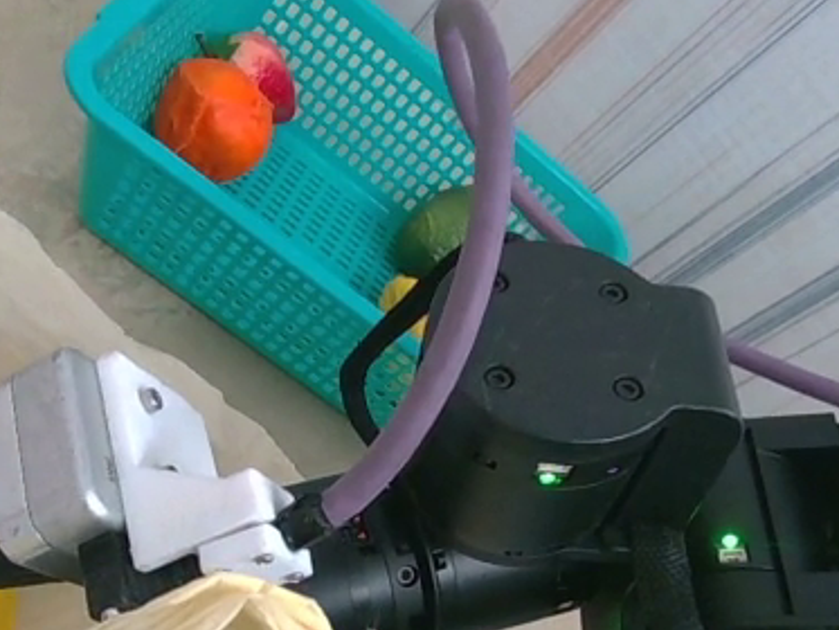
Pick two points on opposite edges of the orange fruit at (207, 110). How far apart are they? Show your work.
Physical size ≈ 6.9 cm
Edges: (169, 81), (263, 154)
Apparent size = √((263 - 169)² + (154 - 81)²) = 119 px
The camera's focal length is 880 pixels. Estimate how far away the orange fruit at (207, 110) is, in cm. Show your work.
Distance from the camera = focal length · physical size / apparent size = 880 · 6.9 / 119 = 51.0 cm
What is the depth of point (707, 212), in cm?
72.7
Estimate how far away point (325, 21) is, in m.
0.594
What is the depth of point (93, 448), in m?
0.174
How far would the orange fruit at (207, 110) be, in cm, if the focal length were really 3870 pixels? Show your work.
Distance from the camera = focal length · physical size / apparent size = 3870 · 6.9 / 119 = 224.4 cm
